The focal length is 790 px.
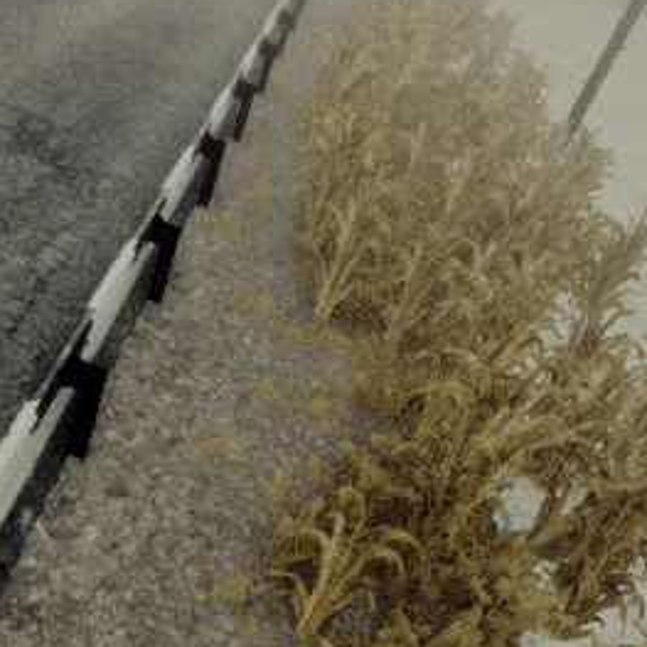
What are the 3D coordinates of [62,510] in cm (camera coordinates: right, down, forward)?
(-175, 120, 564)

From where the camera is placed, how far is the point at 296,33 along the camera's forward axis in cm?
1563

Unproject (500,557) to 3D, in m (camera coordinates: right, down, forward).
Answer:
(1.33, 1.68, 6.16)

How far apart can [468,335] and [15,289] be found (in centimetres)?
387

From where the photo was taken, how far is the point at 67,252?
7475 mm

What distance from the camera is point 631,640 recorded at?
23.3 ft

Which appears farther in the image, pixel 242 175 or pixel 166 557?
pixel 242 175

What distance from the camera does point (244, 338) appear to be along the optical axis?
25.1 ft

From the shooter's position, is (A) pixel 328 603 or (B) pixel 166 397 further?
(B) pixel 166 397

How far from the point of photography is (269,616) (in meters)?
5.58

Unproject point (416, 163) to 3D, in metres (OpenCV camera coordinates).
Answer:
(1.26, -2.20, 10.31)

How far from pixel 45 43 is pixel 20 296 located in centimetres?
556

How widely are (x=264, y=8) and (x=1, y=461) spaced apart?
44.0 ft

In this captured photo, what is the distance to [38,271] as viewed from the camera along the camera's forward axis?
7.12 meters

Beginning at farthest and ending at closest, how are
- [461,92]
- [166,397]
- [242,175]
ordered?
[461,92] → [242,175] → [166,397]

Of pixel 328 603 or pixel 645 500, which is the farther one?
pixel 645 500

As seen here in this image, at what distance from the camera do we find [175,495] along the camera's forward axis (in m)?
6.05

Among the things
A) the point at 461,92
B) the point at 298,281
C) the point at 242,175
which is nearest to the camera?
the point at 298,281

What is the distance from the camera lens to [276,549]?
5.87m

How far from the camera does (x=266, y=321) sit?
7974 millimetres

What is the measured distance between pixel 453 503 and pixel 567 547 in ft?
6.73

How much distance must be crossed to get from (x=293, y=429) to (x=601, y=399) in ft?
9.19

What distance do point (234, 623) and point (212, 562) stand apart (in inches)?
17.8
